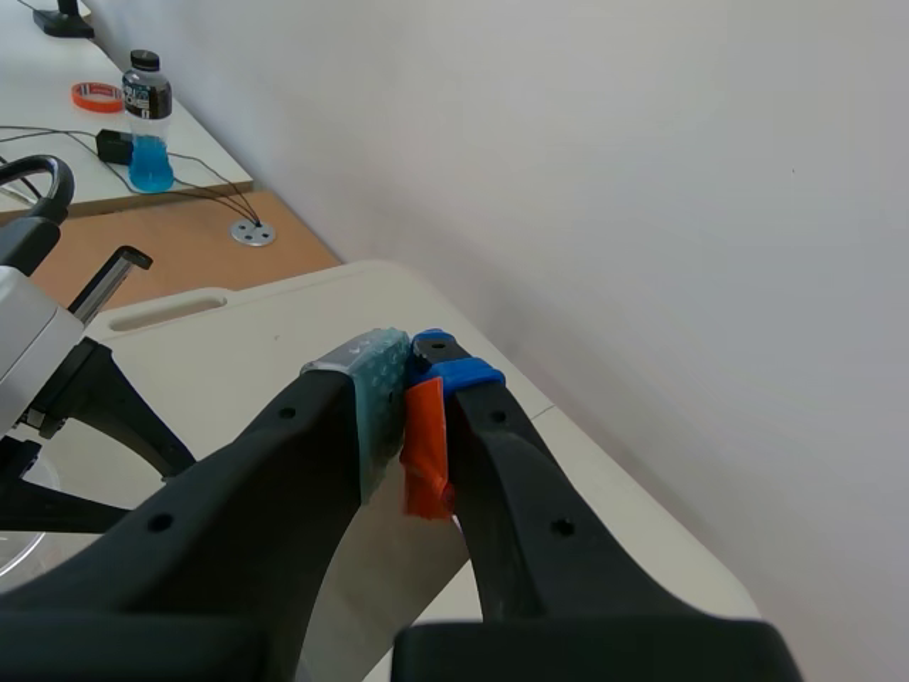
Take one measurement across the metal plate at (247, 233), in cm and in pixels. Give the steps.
Real span ≈ 7.0 cm
Edge pixels: (230, 232), (273, 232)
Span in the image = 273 - 230 = 43 px
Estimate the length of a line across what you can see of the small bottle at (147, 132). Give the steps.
Real span ≈ 22.3 cm
Edge pixels: (145, 50), (150, 190)
Span in the image = sqrt((150 - 145)^2 + (190 - 50)^2) = 140 px
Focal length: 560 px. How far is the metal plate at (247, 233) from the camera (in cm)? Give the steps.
Depth = focal length * real span / span in the image = 560 * 7.0 / 43 = 91.2 cm
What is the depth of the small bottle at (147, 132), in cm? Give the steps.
Depth = focal length * real span / span in the image = 560 * 22.3 / 140 = 89.2 cm
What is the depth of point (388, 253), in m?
0.892
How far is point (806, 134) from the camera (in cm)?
46.5
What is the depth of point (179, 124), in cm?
111.8
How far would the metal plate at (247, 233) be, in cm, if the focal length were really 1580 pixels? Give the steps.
Depth = focal length * real span / span in the image = 1580 * 7.0 / 43 = 257.2 cm
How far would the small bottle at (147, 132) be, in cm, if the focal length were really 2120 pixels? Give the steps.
Depth = focal length * real span / span in the image = 2120 * 22.3 / 140 = 337.7 cm
